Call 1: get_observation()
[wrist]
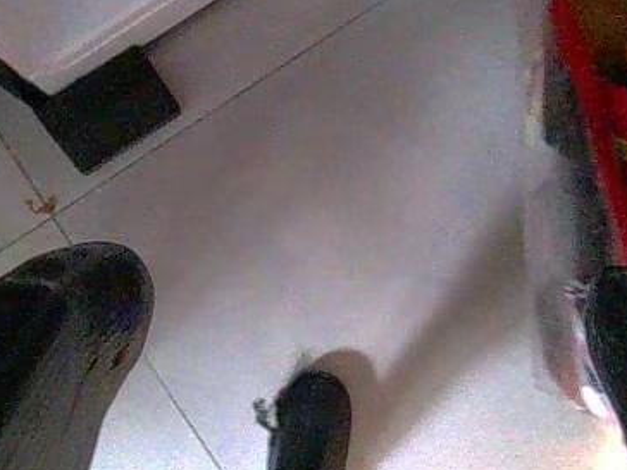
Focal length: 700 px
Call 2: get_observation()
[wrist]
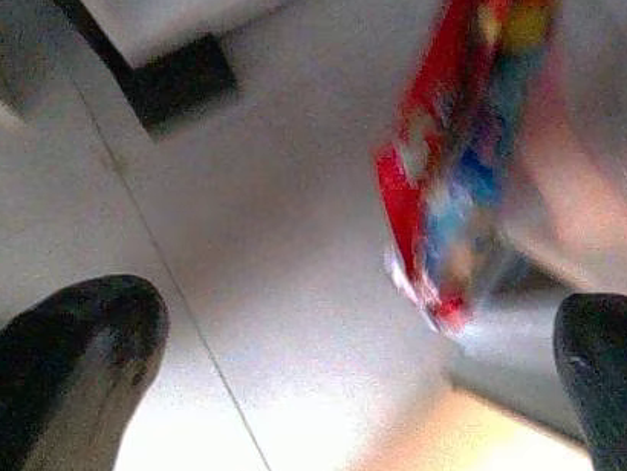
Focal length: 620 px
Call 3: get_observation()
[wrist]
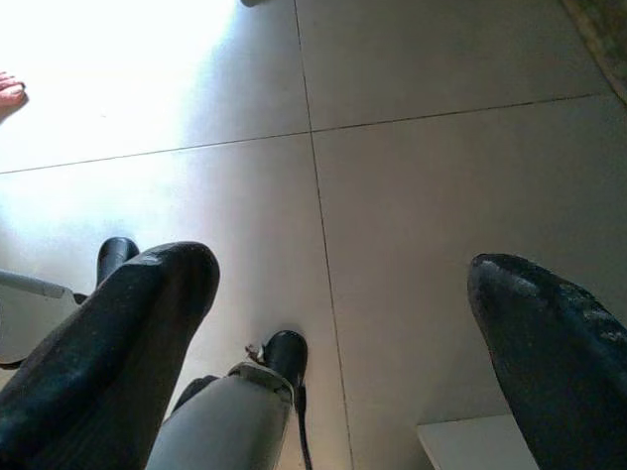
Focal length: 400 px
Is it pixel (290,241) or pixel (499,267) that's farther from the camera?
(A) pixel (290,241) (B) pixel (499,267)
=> A
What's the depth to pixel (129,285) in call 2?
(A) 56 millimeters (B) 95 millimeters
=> B
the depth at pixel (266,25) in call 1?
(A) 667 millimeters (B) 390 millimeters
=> A
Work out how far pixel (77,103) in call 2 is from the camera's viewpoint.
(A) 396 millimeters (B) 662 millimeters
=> B
